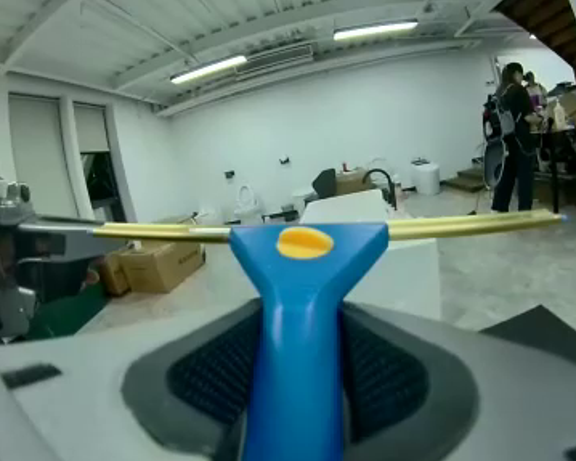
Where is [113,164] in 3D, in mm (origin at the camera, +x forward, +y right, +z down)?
(3350, -2816, -949)

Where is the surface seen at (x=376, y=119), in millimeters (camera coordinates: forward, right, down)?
(3862, 1584, -1957)

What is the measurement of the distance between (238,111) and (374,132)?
101.89 inches

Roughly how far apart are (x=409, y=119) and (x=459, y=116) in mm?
1027

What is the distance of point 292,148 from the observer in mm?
4257

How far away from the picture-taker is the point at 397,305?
1.131 metres

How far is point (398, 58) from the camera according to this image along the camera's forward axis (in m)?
3.422

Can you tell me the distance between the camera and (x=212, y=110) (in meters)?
4.242

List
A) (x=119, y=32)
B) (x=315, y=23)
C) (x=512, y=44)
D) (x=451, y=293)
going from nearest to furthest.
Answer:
1. (x=451, y=293)
2. (x=119, y=32)
3. (x=315, y=23)
4. (x=512, y=44)

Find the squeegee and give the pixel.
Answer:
(288, 371)

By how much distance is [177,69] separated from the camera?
3.142 m

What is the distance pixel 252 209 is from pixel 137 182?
6.603ft

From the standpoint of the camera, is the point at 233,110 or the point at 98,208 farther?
the point at 233,110

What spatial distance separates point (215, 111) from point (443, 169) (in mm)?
4538

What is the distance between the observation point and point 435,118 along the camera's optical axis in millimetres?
3662

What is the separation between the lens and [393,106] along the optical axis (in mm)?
3732

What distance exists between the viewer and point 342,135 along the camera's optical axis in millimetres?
4049

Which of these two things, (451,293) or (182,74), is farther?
(182,74)
